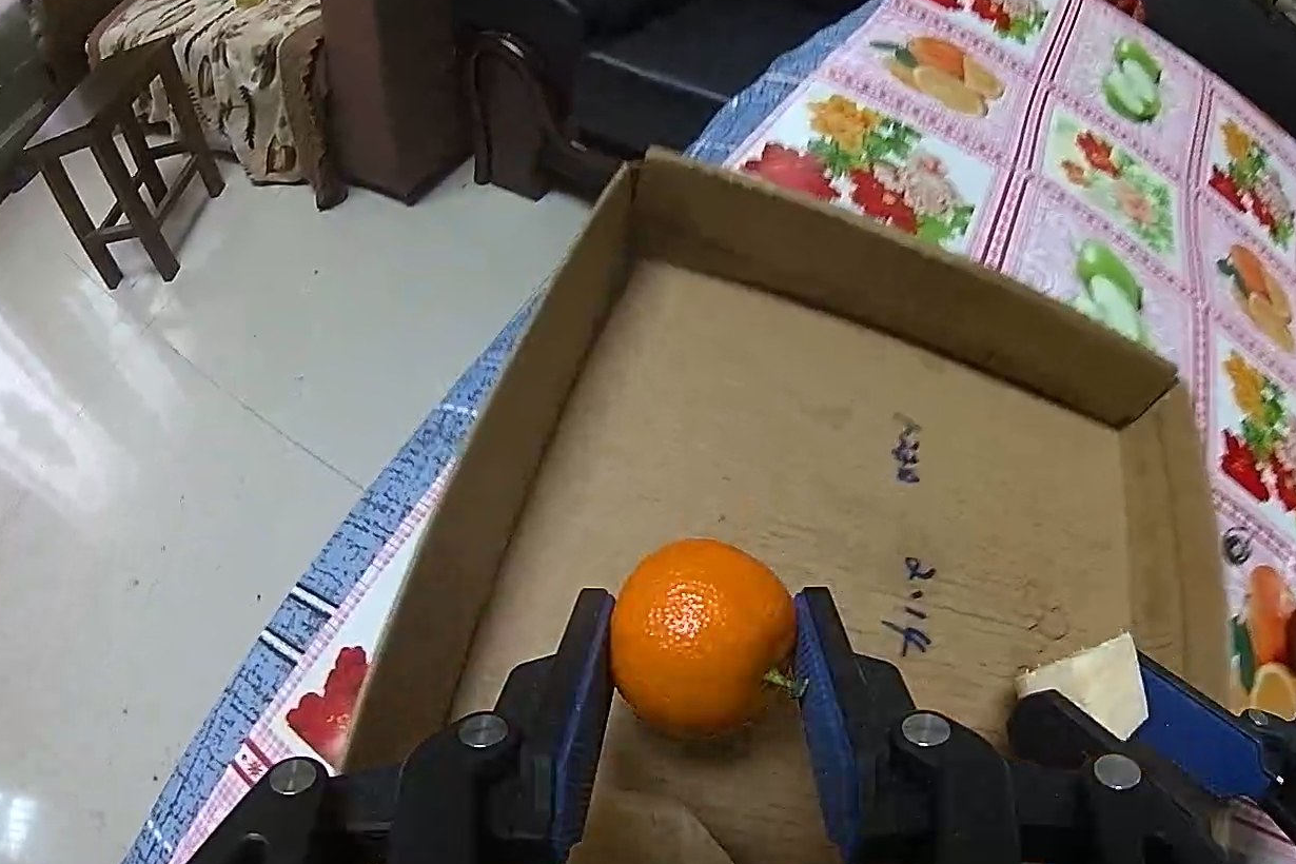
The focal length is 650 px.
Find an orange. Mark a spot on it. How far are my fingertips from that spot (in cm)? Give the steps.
Where the fingertips would meet: at (701, 608), depth ≈ 13.1 cm
Orange: at (702, 621), depth ≈ 10.2 cm
Ahead = object depth - fingertip depth = 10.2 - 13.1 = -2.9 cm
Right of the fingertips ≈ 0.0 cm
Down from the fingertips ≈ -0.5 cm
Straight-line distance = √(ahead² + right² + down²) = √((-2.9)² + 0.0² + (-0.5)²) = 2.9 cm
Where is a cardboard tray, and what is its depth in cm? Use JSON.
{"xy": [725, 364], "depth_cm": 18.9}
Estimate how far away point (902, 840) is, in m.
0.062
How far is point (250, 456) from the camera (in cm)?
95.3
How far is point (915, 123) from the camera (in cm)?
28.0
